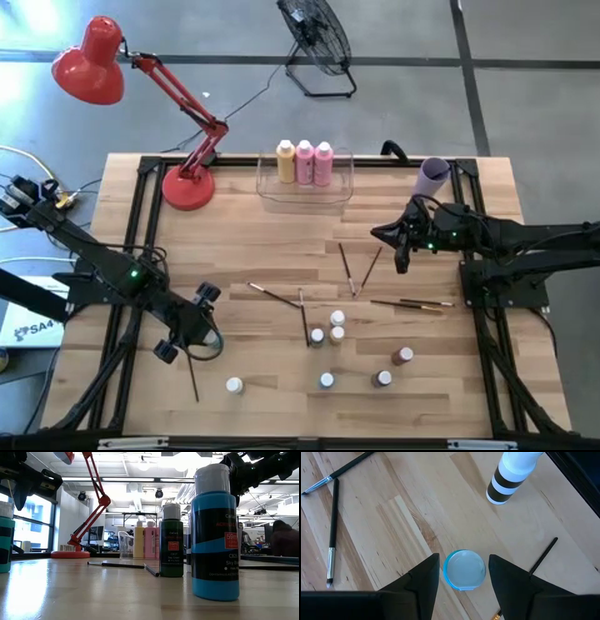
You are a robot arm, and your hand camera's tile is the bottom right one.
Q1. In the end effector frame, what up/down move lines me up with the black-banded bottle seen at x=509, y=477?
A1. Up by 60 millimeters

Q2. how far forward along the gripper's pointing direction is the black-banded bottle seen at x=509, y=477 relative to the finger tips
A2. 68 millimeters

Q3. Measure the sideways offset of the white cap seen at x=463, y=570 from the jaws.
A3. Left by 2 millimeters

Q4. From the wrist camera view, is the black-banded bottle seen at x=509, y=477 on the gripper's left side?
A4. No

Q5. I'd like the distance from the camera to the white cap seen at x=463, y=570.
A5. 99 millimeters

